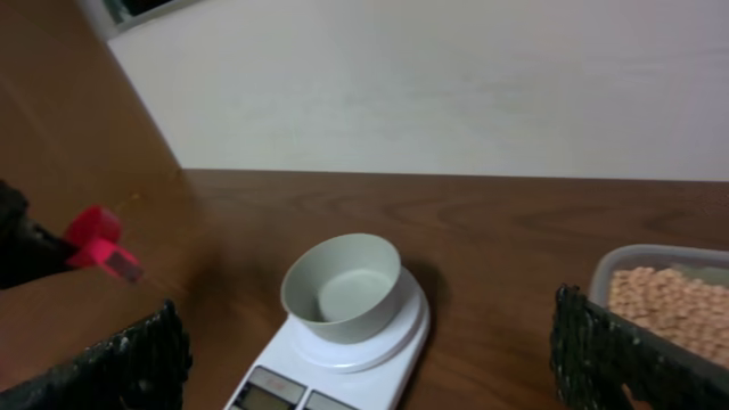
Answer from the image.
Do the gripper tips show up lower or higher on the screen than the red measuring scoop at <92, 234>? lower
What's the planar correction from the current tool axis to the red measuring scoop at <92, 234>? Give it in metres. left 0.274 metres / down 0.112 metres
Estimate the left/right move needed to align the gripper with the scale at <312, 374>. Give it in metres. left 0.047 metres
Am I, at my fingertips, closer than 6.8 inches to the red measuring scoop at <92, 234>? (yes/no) no
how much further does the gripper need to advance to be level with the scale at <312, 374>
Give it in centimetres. 17.9 centimetres
